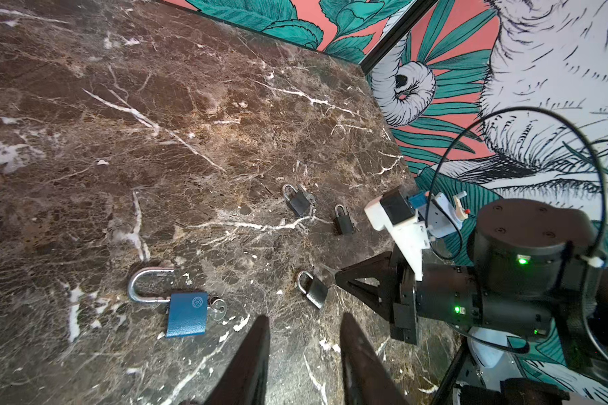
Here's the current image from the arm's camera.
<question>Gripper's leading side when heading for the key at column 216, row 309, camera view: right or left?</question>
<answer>left</answer>
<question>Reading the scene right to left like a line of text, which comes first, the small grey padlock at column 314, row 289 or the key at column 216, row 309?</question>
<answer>the small grey padlock</answer>
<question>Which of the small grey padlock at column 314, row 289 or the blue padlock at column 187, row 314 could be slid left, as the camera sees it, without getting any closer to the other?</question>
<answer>the blue padlock</answer>
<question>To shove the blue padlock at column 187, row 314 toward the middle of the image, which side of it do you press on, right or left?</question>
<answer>left</answer>
